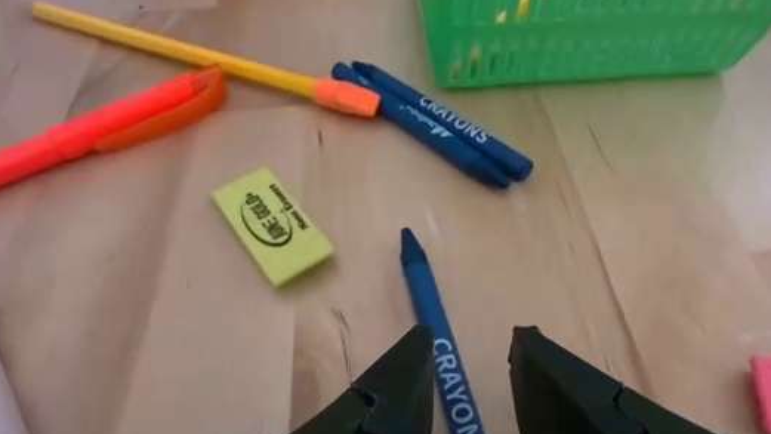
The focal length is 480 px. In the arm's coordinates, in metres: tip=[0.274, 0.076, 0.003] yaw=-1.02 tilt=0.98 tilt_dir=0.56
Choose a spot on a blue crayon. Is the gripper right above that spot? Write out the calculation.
Blue crayon: pixel (434, 313)
Where the gripper would land: (475, 378)
Error right in the picture ≈ -0.012 m
Error up in the picture ≈ 0.015 m
Picture right, in the arm's axes = (cos(yaw), sin(yaw)) = (cos(-1.02), sin(-1.02)) = (0.523, -0.852)
Picture up, in the arm's axes = (-sin(yaw), cos(yaw)) = (0.852, 0.523)
Move = error right * picture right + error up * picture up = -0.012 * (0.523, -0.852) + 0.015 * (0.852, 0.523) = (0.007, 0.018) m
Target = tip + move = (0.274, 0.076) + (0.007, 0.018) = (0.281, 0.094) m
Length of the move = sqrt(0.007^2 + 0.018^2) = 0.019 m
Lined up (within 0.02 m)? 0.019 < 0.02, so yes
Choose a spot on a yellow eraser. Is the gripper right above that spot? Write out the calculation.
Yellow eraser: pixel (271, 227)
Where the gripper would land: (475, 378)
Error right in the picture ≈ -0.061 m
Error up in the picture ≈ 0.044 m
Picture right, in the arm's axes = (cos(yaw), sin(yaw)) = (cos(-1.02), sin(-1.02)) = (0.523, -0.852)
Picture up, in the arm's axes = (-sin(yaw), cos(yaw)) = (0.852, 0.523)
Move = error right * picture right + error up * picture up = -0.061 * (0.523, -0.852) + 0.044 * (0.852, 0.523) = (0.006, 0.075) m
Target = tip + move = (0.274, 0.076) + (0.006, 0.075) = (0.280, 0.151) m
Length of the move = sqrt(0.006^2 + 0.075^2) = 0.075 m
Lined up (within 0.02 m)? 0.075 >= 0.02, so no
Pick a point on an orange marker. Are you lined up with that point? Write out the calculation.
Orange marker: pixel (95, 129)
Where the gripper would land: (475, 378)
Error right in the picture ≈ -0.130 m
Error up in the picture ≈ 0.083 m
Picture right, in the arm's axes = (cos(yaw), sin(yaw)) = (cos(-1.02), sin(-1.02)) = (0.523, -0.852)
Picture up, in the arm's axes = (-sin(yaw), cos(yaw)) = (0.852, 0.523)
Move = error right * picture right + error up * picture up = -0.130 * (0.523, -0.852) + 0.083 * (0.852, 0.523) = (0.003, 0.154) m
Target = tip + move = (0.274, 0.076) + (0.003, 0.154) = (0.277, 0.230) m
Length of the move = sqrt(0.003^2 + 0.154^2) = 0.154 m
Lined up (within 0.02 m)? 0.154 >= 0.02, so no
